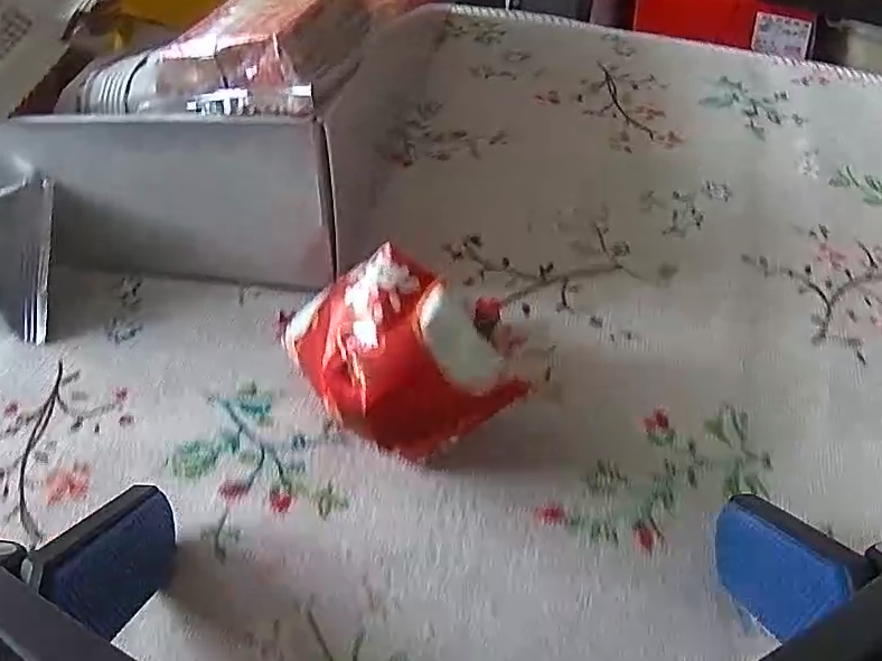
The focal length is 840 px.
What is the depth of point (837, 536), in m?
0.149
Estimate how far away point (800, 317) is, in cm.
19.9
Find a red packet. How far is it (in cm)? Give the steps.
Location: (392, 350)
Edge pixels: (348, 272), (463, 433)
Size in pixels = √((463 - 348)² + (433 - 272)²) = 198 px
Real size ≈ 3.5 cm
Distance from the camera = focal length × real size / size in pixels = 840 × 3.5 / 198 = 14.8 cm
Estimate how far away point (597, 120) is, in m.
0.270
